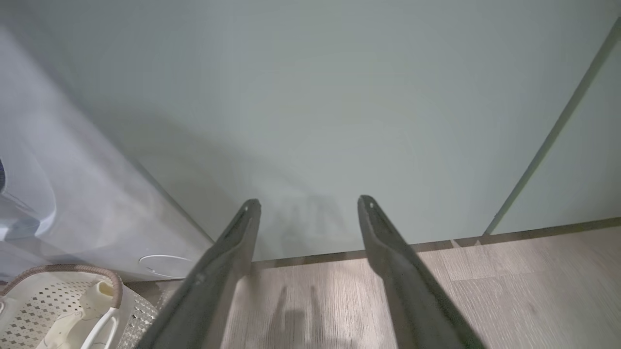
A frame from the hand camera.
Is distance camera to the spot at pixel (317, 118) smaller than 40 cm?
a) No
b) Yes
b
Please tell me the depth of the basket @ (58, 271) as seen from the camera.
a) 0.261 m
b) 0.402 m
b
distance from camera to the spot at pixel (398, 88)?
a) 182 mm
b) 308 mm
a
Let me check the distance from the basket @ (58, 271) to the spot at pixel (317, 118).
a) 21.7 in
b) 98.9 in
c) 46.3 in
a
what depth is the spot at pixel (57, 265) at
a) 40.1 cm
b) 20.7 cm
a
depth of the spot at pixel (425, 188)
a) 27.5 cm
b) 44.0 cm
a
